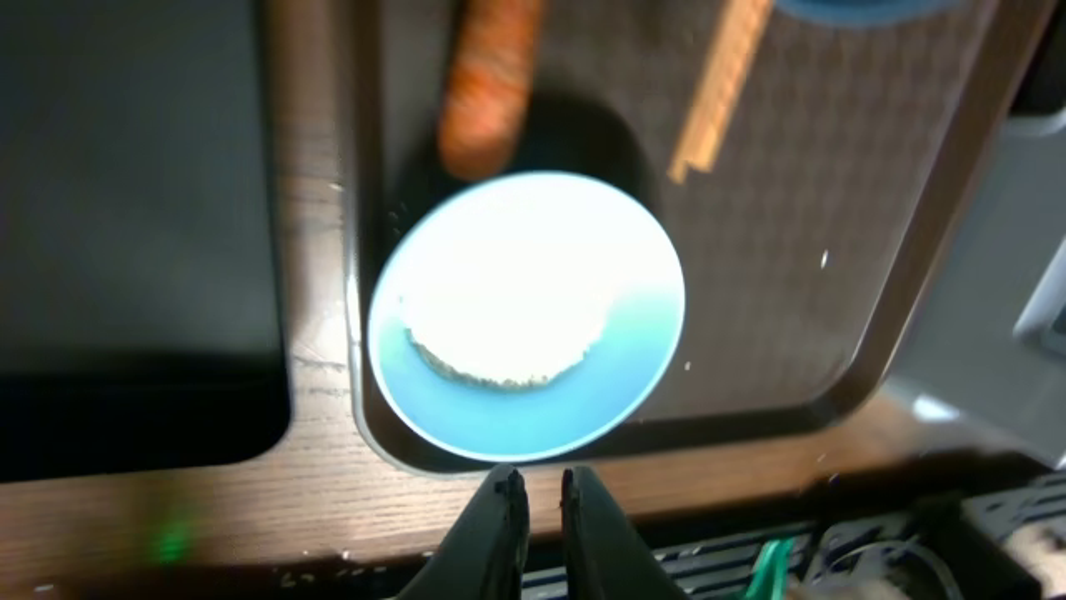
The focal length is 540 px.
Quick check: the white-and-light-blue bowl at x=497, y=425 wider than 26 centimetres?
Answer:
No
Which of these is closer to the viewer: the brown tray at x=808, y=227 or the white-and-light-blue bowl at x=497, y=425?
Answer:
The nearer one is the white-and-light-blue bowl.
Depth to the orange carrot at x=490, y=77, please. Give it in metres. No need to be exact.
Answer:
The depth is 0.18 metres.
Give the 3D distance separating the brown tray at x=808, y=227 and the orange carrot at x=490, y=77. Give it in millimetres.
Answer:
It comes to 183 millimetres.
